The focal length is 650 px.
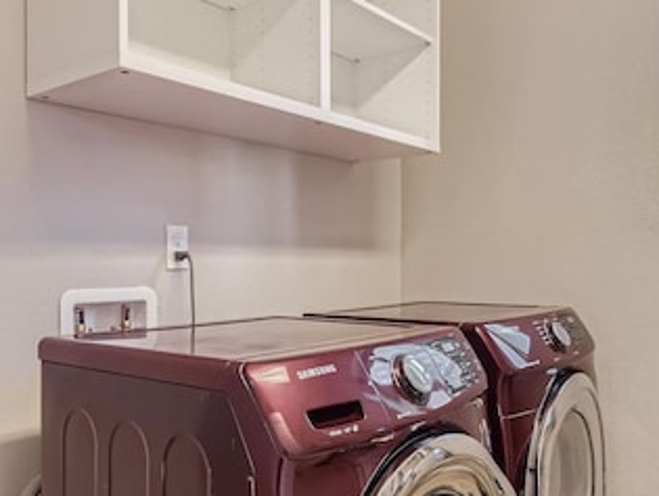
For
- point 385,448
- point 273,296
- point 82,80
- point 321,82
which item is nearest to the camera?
point 385,448

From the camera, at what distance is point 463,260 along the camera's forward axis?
7.95 ft

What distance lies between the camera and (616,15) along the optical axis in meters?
2.07

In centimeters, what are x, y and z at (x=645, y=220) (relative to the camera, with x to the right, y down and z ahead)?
(101, -9, 197)

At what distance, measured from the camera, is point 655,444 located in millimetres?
1921

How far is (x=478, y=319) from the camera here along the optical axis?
1.62 meters

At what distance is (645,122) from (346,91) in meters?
1.01

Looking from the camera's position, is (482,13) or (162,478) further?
(482,13)

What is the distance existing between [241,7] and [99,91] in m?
0.59

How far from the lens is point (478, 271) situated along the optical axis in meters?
2.38

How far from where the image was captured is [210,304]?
187cm

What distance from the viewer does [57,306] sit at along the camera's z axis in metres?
1.54

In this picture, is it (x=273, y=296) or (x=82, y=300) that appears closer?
(x=82, y=300)

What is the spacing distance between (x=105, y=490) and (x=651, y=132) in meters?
1.81

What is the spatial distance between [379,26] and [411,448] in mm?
1382

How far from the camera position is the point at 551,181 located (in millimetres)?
2192

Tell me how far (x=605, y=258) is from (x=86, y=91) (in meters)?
1.58

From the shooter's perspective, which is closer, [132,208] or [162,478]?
[162,478]

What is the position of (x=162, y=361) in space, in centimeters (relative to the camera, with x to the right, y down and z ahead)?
(-26, 18, 107)

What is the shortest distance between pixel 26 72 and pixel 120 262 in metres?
0.47

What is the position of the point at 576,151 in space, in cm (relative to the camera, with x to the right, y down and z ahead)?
(84, -32, 214)

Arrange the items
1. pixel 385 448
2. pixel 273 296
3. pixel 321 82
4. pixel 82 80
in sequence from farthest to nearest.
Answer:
pixel 273 296 > pixel 321 82 > pixel 82 80 > pixel 385 448

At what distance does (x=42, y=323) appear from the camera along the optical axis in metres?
1.52
